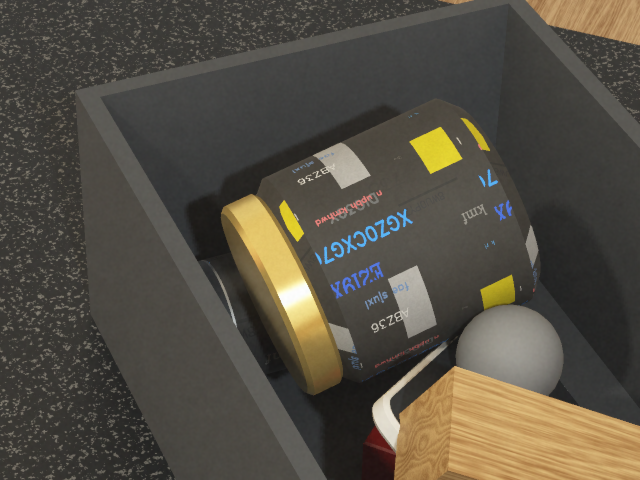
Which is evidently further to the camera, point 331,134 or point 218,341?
point 331,134

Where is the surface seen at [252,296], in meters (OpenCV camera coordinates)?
(-0.026, 0.022, 0.800)

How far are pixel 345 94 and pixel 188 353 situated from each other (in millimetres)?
167

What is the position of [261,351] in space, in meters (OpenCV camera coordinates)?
(-0.024, 0.045, 0.831)

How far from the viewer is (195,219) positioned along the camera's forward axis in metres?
0.876

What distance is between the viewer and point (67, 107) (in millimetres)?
1013

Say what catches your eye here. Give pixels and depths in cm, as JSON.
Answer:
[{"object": "jar", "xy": [383, 245], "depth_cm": 73.6}]

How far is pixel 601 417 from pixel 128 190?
0.666ft

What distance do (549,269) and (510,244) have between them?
0.158 metres

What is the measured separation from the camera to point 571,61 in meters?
0.841

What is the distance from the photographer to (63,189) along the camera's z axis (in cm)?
96.2

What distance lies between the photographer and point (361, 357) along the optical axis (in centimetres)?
74.8

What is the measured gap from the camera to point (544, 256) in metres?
0.903

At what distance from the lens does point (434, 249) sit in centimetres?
73.9

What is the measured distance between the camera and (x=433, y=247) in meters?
0.739

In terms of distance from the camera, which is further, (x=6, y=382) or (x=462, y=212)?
(x=6, y=382)

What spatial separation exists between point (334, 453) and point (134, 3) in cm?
35.1

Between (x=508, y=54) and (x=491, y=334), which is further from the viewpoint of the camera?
(x=508, y=54)
